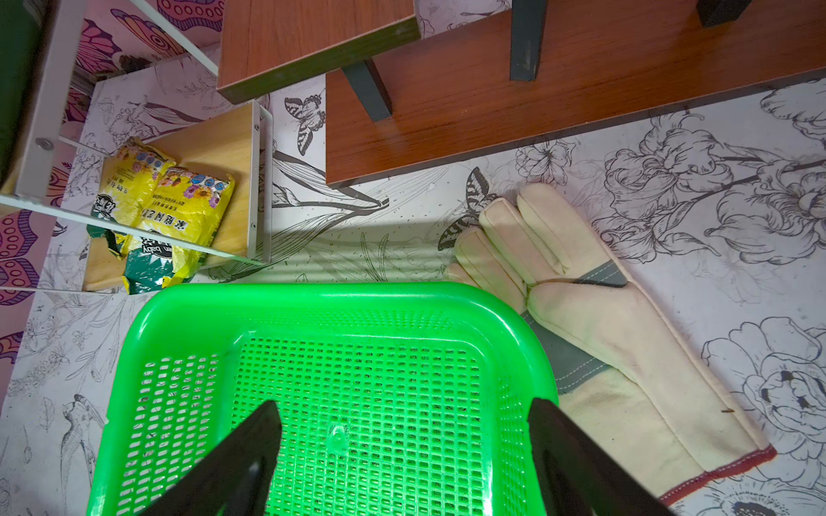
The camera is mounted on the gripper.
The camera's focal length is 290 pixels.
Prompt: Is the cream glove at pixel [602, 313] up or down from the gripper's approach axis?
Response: It's down.

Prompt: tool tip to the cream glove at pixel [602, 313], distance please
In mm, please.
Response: It's 209mm.

